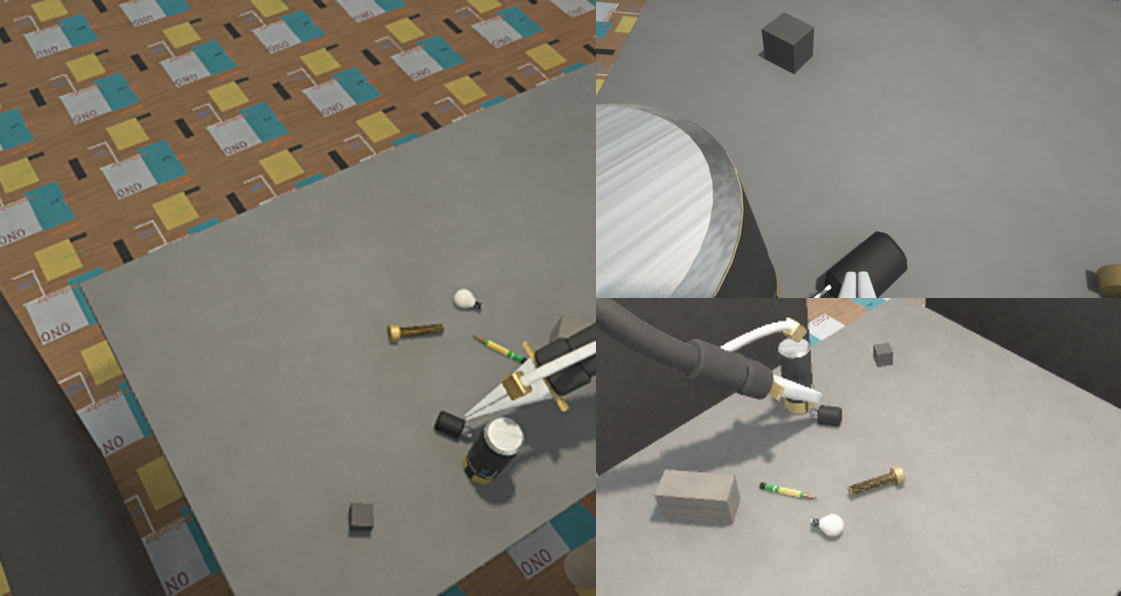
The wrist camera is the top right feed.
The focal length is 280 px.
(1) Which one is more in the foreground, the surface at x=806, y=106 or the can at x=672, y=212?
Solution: the can at x=672, y=212
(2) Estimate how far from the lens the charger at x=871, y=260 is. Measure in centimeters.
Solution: 14.5 centimeters
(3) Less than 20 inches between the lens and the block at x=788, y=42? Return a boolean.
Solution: true
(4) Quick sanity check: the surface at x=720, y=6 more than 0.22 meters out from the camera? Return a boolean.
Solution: true
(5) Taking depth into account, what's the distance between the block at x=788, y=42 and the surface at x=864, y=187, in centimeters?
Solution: 13.0 centimeters
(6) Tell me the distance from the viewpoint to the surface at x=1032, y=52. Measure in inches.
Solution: 13.4 inches
